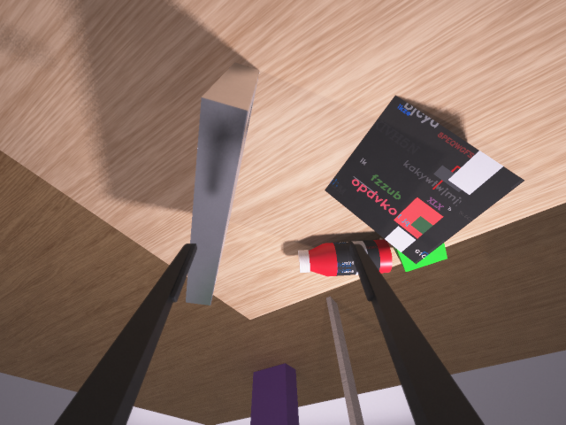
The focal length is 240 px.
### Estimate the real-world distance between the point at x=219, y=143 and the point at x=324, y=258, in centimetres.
22.3

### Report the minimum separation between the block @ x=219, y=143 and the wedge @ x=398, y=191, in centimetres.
10.0

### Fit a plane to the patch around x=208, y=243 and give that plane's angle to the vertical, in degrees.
90

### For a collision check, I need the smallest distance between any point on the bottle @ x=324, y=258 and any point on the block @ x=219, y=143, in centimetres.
9.8

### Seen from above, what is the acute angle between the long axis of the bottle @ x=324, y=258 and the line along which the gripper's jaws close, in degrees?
5

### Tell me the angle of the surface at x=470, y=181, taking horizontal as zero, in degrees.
35

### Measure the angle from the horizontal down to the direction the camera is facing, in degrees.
52

